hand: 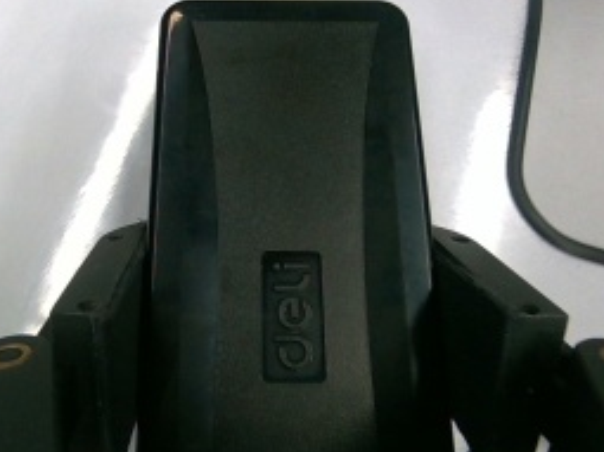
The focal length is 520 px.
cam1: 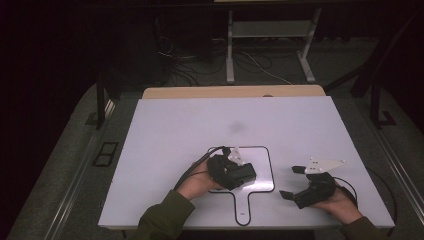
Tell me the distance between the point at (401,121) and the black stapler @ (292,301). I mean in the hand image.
36 millimeters
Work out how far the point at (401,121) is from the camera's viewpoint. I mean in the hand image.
89 millimeters
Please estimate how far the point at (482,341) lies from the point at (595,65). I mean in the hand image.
108 millimeters
